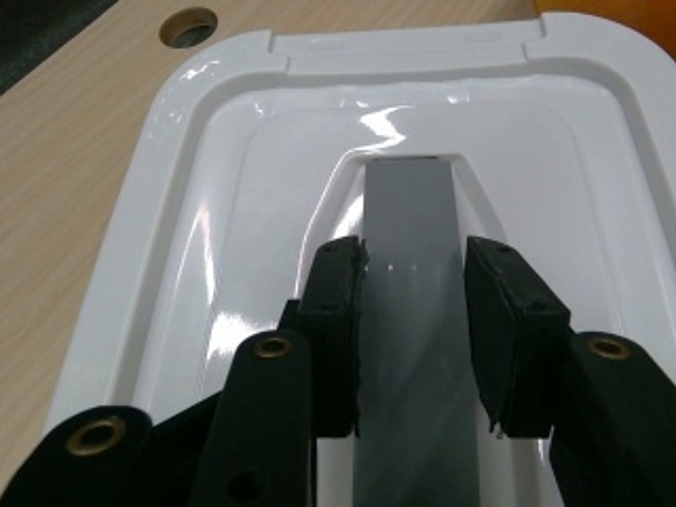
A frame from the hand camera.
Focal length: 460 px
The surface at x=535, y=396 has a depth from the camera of 76 mm.
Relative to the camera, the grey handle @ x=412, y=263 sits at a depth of 120 mm.
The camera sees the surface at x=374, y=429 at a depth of 94 mm.
